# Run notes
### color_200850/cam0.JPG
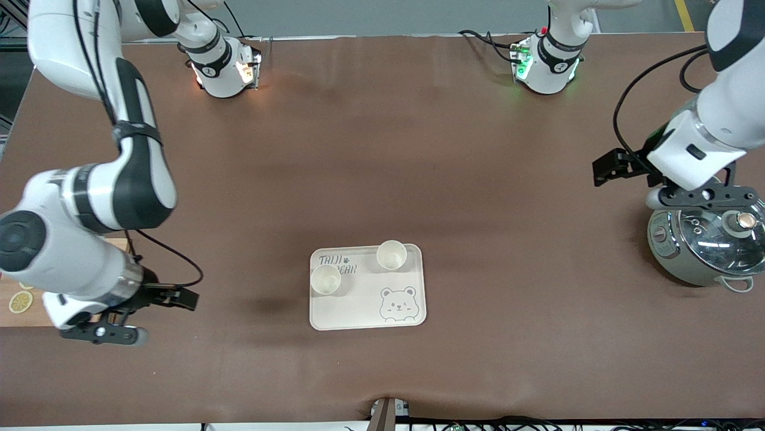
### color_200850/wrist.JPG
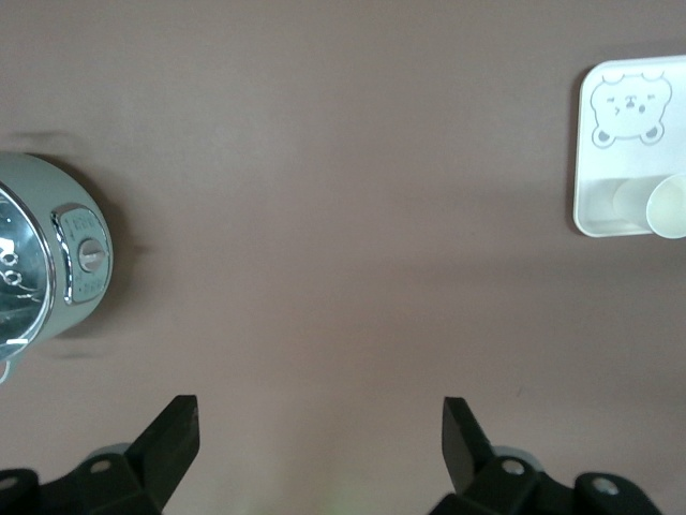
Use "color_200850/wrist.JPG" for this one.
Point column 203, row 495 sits 0.674 meters from the camera.
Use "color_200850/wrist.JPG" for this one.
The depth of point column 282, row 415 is 0.640 meters.
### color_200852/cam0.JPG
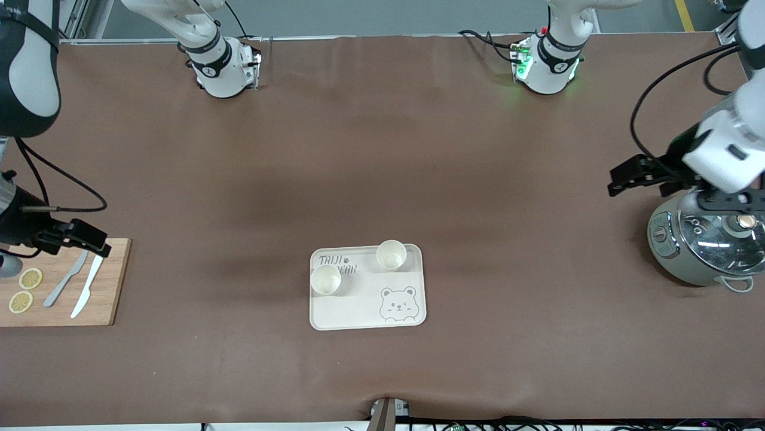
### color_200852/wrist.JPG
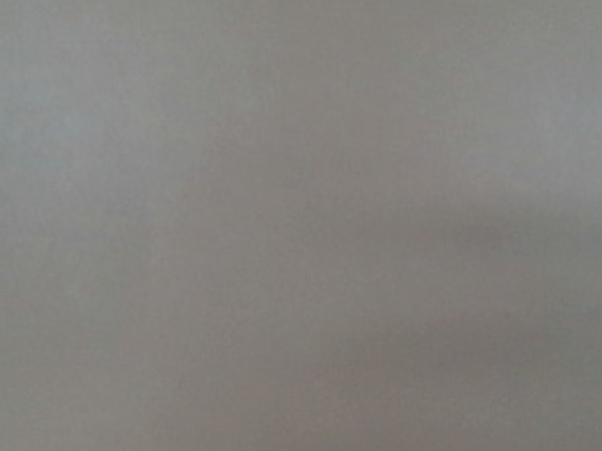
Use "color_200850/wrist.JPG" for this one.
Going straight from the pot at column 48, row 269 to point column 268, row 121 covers 0.309 meters.
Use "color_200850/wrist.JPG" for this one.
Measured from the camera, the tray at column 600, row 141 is 0.541 meters away.
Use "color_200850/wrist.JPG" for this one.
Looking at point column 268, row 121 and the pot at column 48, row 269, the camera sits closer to the pot at column 48, row 269.
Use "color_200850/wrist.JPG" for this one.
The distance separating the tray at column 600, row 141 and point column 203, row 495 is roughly 0.795 meters.
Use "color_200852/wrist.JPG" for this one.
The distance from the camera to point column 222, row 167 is 0.587 meters.
